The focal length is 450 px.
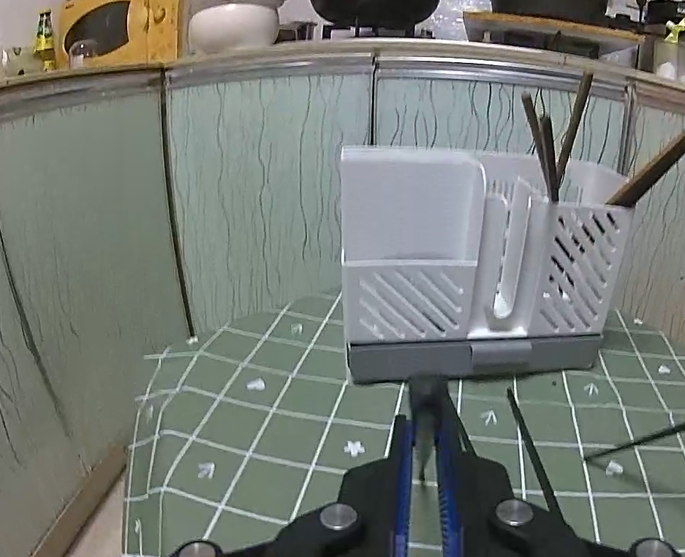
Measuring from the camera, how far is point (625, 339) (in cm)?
42.5

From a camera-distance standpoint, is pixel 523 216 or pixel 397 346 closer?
pixel 523 216

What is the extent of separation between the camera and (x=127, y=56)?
99.8cm

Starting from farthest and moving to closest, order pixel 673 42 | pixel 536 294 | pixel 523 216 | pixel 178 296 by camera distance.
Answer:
pixel 178 296, pixel 673 42, pixel 536 294, pixel 523 216

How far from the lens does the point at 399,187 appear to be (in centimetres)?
33.2

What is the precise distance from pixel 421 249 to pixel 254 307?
70.9 cm

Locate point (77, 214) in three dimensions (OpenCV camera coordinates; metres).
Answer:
(-0.468, -0.119, 0.687)

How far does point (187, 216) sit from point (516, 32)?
0.852m

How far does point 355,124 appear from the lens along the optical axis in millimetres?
780

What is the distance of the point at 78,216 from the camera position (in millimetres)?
689

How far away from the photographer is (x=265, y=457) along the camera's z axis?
30.2 centimetres

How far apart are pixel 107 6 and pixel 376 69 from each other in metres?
0.851

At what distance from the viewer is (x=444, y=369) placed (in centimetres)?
36.6

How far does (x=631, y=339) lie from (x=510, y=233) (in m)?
0.239

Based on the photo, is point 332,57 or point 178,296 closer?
point 332,57

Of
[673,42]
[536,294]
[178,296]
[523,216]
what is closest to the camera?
[523,216]

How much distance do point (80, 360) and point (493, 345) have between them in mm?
709

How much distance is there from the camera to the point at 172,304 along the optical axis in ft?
3.304

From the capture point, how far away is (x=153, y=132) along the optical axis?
858mm

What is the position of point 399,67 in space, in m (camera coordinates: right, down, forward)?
(0.086, -0.369, 0.722)

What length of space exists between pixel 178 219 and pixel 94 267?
259 mm

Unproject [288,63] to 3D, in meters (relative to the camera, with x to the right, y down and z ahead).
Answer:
(-0.113, -0.397, 0.766)

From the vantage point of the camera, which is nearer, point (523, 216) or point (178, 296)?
point (523, 216)
